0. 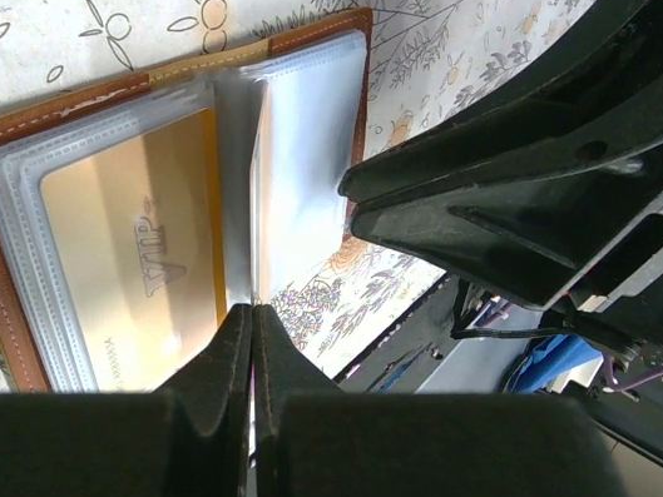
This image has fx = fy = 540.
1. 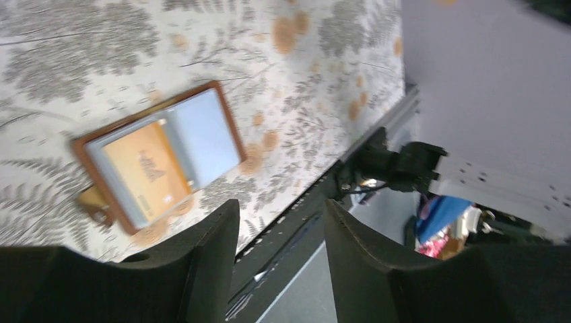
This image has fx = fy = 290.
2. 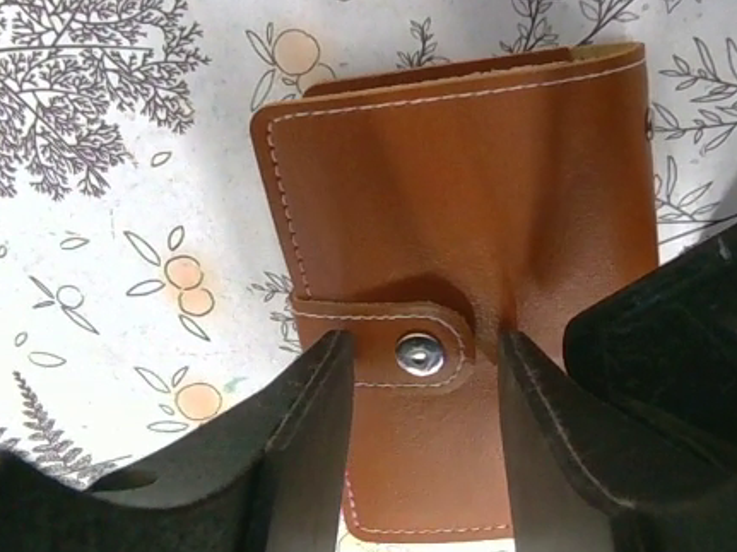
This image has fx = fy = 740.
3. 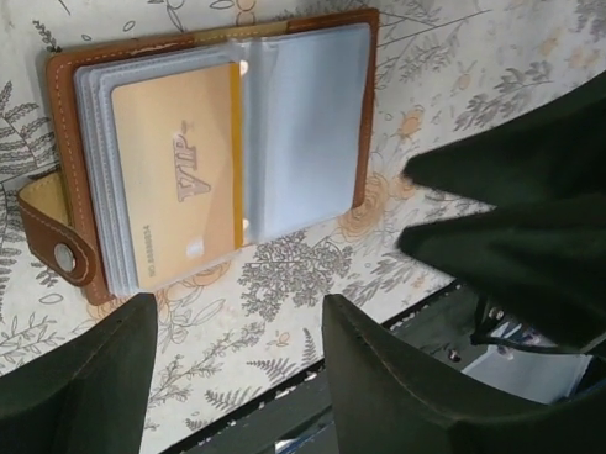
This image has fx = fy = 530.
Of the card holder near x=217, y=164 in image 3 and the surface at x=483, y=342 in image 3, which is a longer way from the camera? the surface at x=483, y=342 in image 3
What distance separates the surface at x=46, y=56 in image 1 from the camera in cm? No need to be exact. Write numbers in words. twenty-two centimetres
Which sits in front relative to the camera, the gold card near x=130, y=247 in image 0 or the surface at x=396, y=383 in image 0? the gold card near x=130, y=247 in image 0
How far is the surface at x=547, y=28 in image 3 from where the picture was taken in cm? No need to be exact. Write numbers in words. thirty-six centimetres
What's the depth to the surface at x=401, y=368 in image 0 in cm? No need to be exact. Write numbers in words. forty-three centimetres
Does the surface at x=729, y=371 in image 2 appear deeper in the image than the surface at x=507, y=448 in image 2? no
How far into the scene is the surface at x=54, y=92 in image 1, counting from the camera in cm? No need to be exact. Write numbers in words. twenty-two centimetres
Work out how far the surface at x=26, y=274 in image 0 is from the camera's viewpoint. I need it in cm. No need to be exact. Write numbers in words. twelve centimetres
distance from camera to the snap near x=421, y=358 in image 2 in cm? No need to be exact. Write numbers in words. fifteen centimetres
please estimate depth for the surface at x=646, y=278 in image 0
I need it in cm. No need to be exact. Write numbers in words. twenty centimetres
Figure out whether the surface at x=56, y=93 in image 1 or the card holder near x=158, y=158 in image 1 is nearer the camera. the surface at x=56, y=93 in image 1
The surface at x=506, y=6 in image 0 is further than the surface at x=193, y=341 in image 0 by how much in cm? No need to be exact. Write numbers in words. twelve centimetres
